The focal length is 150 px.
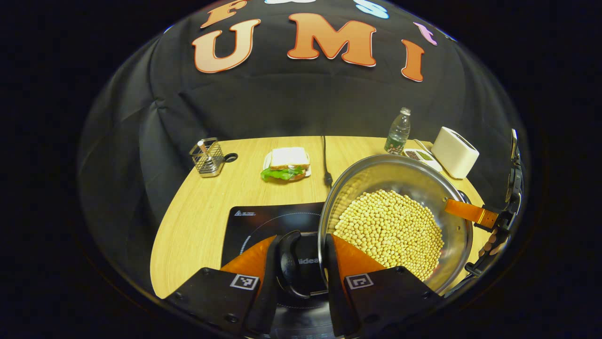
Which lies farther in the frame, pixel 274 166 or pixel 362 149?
pixel 362 149

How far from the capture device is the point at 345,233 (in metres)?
0.177

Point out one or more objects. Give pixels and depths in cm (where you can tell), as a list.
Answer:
- black induction cooktop [263,221]: 24.9 cm
- plate [308,171]: 42.8 cm
- steel pot [390,170]: 21.4 cm
- black cable [324,160]
- wire basket [207,157]
- wooden table [198,221]: 28.9 cm

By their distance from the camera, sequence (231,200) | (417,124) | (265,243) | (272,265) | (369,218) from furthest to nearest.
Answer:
(417,124)
(231,200)
(369,218)
(265,243)
(272,265)

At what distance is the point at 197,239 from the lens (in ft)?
0.818

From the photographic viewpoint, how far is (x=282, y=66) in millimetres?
437

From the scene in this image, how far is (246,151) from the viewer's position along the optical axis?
540 mm

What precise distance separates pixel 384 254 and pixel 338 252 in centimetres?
11.3

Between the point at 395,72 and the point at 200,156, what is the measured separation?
855 millimetres

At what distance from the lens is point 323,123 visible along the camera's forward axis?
63.0cm

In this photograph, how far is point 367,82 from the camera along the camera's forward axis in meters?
0.485

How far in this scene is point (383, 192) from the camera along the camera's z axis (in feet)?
0.756

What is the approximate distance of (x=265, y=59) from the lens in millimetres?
407

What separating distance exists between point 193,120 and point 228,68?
350mm

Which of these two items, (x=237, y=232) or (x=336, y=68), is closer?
(x=237, y=232)

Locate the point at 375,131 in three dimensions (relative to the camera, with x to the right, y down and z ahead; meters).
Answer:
(0.371, -0.222, 0.661)

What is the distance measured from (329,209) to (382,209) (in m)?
0.120

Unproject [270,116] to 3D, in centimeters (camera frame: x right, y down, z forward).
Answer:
(-12.9, -26.5, 59.3)
